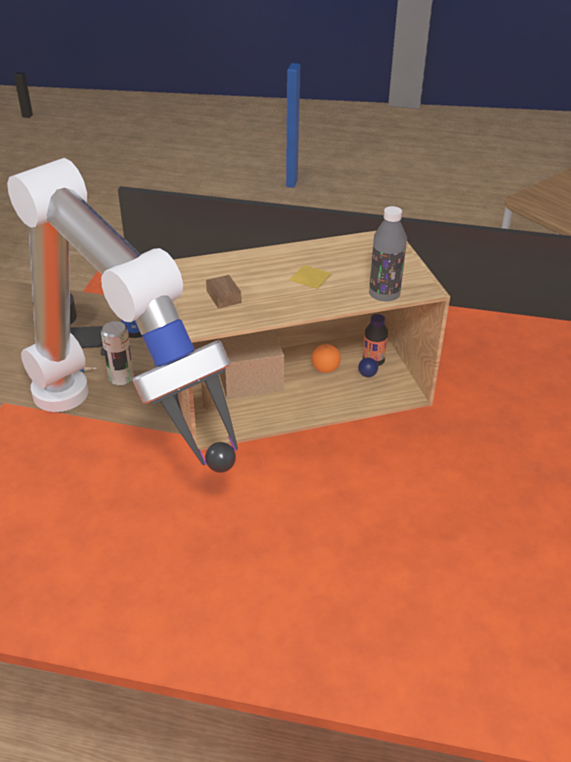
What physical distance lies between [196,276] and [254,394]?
282mm

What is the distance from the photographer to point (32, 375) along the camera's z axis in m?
1.659

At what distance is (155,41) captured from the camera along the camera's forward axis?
15.269 ft

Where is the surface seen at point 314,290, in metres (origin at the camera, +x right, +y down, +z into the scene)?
(0.053, -0.168, 1.551)

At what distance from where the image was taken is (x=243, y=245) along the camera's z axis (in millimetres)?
2202

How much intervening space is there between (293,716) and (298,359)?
805 mm

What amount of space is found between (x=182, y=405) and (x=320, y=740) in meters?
0.845

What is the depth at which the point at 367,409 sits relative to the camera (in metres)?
1.689

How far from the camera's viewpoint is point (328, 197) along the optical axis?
387.4 centimetres

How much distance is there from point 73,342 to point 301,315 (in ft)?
1.565

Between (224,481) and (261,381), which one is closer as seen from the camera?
(224,481)

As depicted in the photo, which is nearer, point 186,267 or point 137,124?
point 186,267

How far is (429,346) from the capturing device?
1.654 metres

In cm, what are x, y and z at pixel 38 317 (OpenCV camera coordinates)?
(-45.5, -11.7, 153.4)

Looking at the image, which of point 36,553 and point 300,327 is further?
point 300,327

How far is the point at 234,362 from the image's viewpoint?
1650mm

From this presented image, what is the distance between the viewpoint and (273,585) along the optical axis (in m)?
1.367
